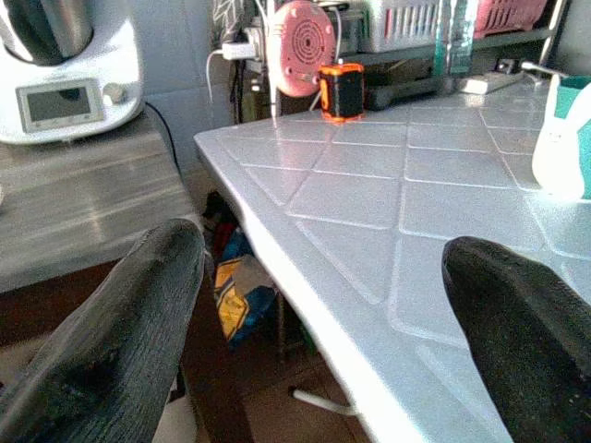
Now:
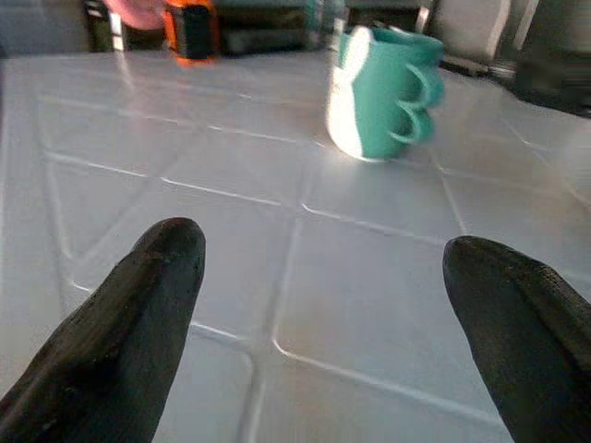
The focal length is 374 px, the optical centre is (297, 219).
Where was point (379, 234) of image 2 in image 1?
out of view
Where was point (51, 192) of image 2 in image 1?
[316, 247]
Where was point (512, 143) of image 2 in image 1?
out of view
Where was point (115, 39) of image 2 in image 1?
[272, 107]
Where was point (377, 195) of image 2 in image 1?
out of view
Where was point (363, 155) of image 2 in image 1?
[583, 197]
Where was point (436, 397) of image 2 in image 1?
out of view
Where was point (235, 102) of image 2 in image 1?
[411, 154]
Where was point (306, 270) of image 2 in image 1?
out of view
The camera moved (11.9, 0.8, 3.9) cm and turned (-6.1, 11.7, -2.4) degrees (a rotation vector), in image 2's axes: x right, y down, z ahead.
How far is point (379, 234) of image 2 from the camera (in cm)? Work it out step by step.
Match in image 1: out of view, so can't triangulate
Estimated depth ~ 23.2 cm
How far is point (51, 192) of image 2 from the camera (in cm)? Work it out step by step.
Match in image 1: (316, 247)
Lens distortion: small
With the camera's turn undone = (316, 247) rotated by (6.1, -11.7, 2.4) degrees = (239, 206)
Parallax in x = 239 - 51 = 188 px
Pixels from centre = 239 - 297 = -58 px
Depth = (focal length * move right - pixels from centre * move ahead) / parallax = (374 * 11.9 - (-58) * 3.9) / 188 = (4450.6 - (-226.2)) / 188 = 4676.8 / 188 = 24.9 cm
